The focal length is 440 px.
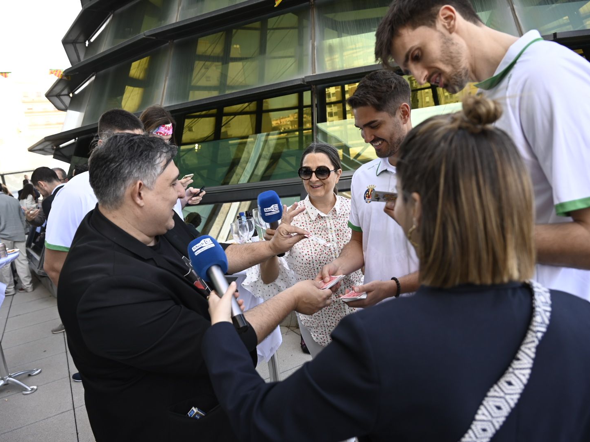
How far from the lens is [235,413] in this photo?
3.72 feet

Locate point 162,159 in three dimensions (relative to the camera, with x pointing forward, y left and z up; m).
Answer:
(2.01, 0.61, 0.28)

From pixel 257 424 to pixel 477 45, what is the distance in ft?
4.97

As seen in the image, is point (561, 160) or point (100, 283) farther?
point (100, 283)

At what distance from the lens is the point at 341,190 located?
635 cm

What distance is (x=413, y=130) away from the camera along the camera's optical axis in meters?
1.17

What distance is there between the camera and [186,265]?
2138 millimetres

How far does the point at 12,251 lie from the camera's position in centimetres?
646

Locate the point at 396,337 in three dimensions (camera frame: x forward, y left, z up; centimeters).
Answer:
(96, -22, -25)

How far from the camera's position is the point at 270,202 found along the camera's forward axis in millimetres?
2905

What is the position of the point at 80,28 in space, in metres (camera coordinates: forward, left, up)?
(9.38, 4.67, 4.21)

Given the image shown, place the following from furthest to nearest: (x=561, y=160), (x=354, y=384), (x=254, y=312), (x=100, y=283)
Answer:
1. (x=254, y=312)
2. (x=100, y=283)
3. (x=561, y=160)
4. (x=354, y=384)

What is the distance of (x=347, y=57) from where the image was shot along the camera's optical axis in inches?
259

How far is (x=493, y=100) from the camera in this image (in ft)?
3.69

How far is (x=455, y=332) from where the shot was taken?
966 millimetres

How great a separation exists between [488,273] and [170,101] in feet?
24.6

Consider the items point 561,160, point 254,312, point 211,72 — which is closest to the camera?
point 561,160

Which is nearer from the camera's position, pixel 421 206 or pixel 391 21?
pixel 421 206

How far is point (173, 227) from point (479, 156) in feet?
5.71

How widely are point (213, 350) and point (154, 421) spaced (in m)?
0.76

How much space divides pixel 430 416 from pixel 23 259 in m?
10.5

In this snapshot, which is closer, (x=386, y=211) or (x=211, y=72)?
(x=386, y=211)

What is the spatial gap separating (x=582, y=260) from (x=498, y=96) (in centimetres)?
59
